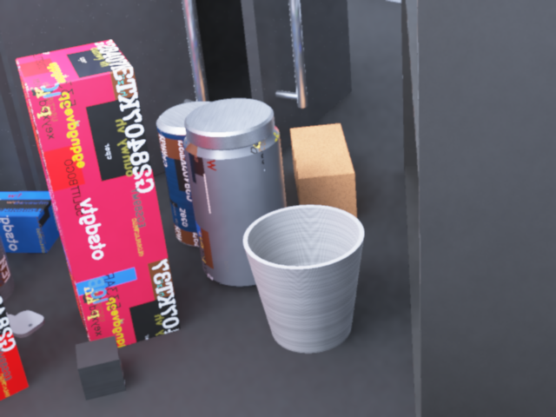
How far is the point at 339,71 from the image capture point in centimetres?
103.8

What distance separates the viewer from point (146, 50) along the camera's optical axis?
0.86m

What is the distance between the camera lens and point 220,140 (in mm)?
655

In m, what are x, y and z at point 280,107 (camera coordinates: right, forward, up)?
(0.002, 0.925, 0.110)

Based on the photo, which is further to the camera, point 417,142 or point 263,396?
point 263,396

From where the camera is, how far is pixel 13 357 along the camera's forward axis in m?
0.62

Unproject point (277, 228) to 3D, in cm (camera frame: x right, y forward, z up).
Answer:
(0.0, 66.5, -1.6)

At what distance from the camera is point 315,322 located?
624 mm

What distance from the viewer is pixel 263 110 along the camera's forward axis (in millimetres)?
685

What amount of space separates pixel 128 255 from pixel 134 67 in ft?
0.94

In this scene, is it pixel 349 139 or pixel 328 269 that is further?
pixel 349 139

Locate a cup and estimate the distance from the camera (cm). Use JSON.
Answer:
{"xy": [307, 293], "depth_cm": 60.4}

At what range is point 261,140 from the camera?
66.7 centimetres

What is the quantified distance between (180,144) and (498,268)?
44.1 centimetres

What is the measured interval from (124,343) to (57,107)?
203 mm

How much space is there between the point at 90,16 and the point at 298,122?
10.60 inches

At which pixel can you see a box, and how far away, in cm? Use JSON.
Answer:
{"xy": [102, 189], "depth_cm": 60.5}

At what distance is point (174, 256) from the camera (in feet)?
2.56

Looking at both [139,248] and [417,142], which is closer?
[417,142]
